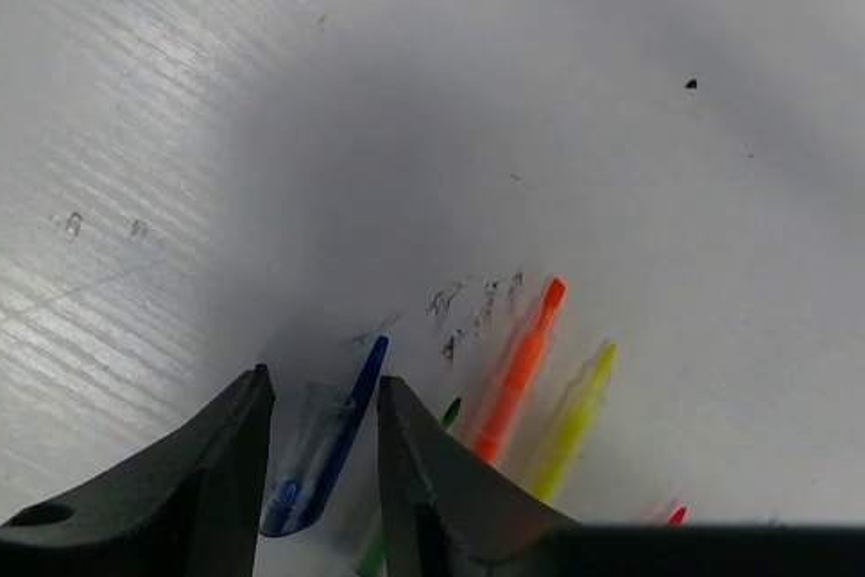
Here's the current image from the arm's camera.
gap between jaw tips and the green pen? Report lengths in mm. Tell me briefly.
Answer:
Around 46 mm, I'd say.
